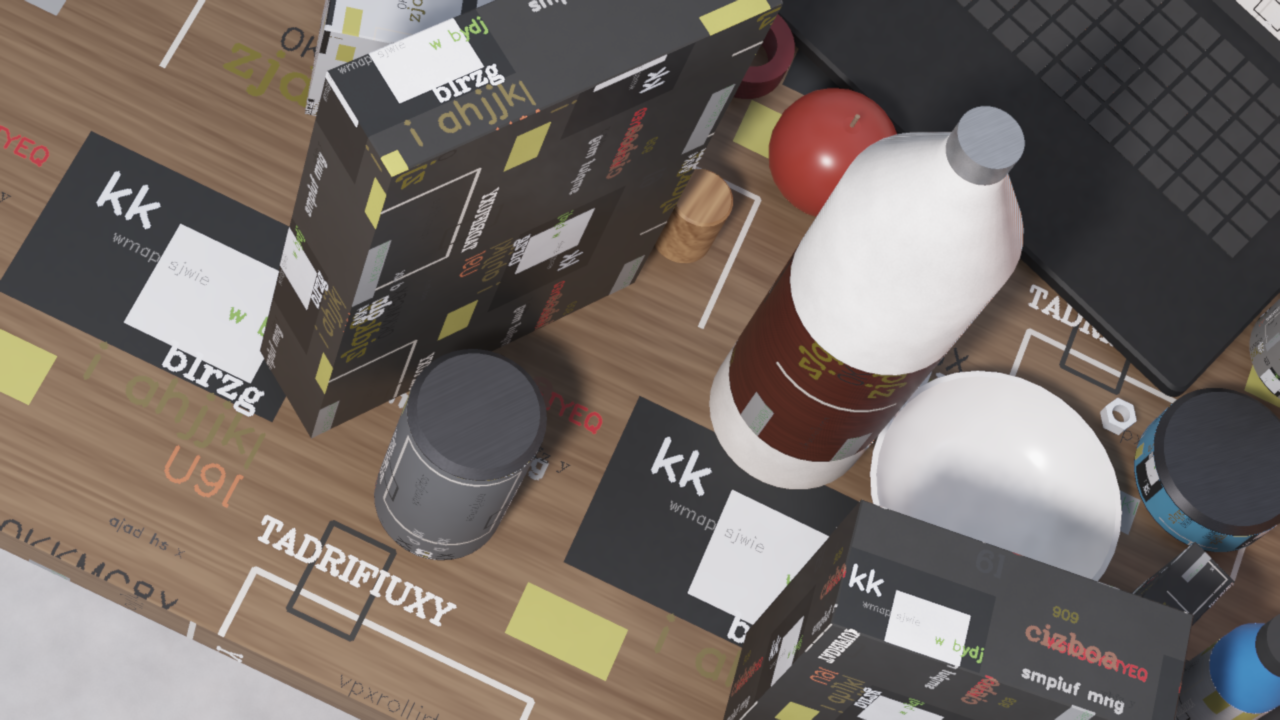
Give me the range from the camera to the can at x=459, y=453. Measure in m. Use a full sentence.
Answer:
The can at x=459, y=453 is at a depth of 1.2 metres.
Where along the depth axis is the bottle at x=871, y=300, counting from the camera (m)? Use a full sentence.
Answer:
The camera depth at the bottle at x=871, y=300 is 1.2 metres.
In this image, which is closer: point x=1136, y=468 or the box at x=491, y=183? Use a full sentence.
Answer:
For point x=1136, y=468 versus the box at x=491, y=183, closer to the camera is the box at x=491, y=183.
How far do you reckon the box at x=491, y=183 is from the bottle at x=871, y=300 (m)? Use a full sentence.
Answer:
Going straight from the box at x=491, y=183 to the bottle at x=871, y=300 covers 0.2 metres.
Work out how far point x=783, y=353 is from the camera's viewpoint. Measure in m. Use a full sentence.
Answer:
The camera sees point x=783, y=353 at a depth of 1.3 metres.
